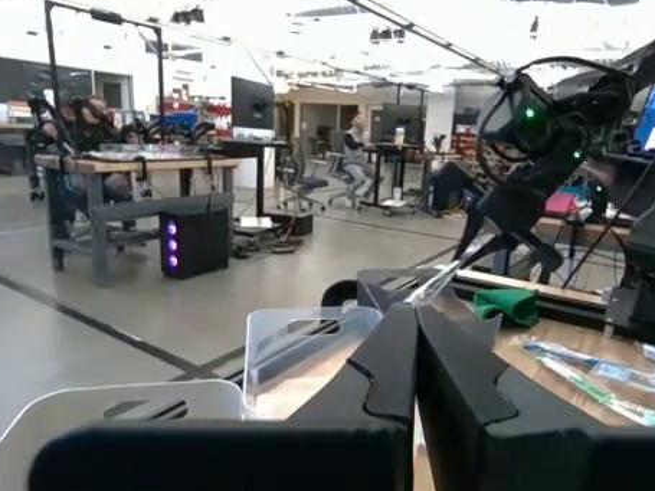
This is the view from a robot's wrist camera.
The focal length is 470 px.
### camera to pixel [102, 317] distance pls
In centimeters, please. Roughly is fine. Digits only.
287

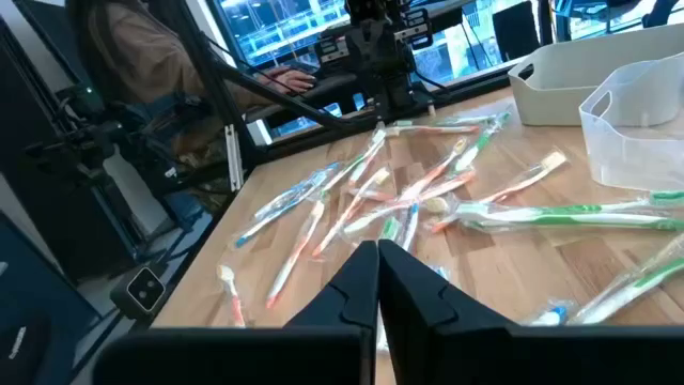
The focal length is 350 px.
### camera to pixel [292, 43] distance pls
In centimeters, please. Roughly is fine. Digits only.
346

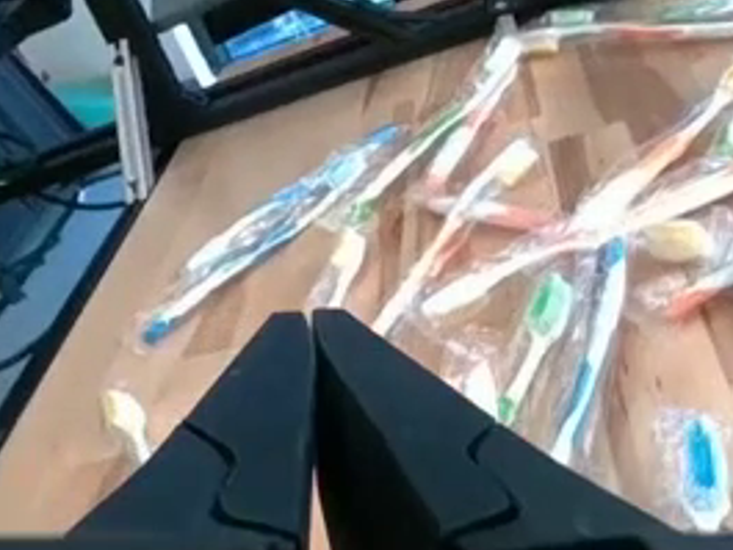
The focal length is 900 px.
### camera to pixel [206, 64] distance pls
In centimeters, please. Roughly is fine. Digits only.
86

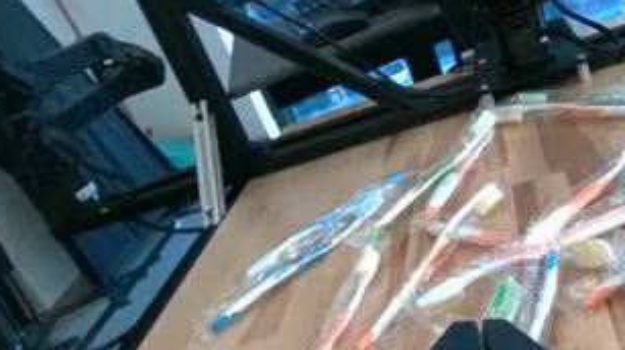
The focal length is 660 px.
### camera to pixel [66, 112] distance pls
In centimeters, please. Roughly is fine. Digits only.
96

